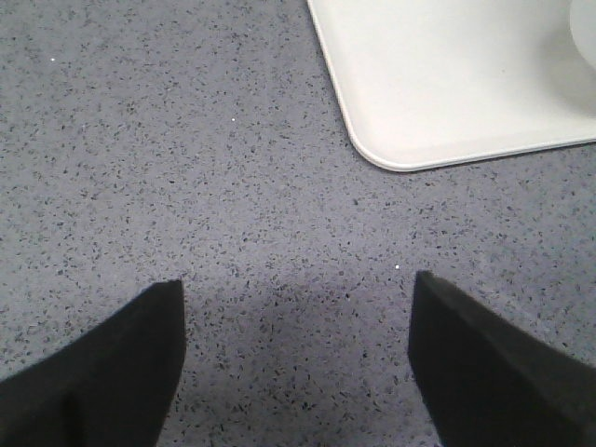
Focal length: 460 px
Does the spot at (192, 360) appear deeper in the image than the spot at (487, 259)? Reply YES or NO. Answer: NO
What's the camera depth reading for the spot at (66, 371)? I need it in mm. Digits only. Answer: 73
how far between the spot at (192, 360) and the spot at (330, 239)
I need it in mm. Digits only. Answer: 101
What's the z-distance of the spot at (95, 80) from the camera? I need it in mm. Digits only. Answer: 311
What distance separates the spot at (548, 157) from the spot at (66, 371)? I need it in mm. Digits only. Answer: 319
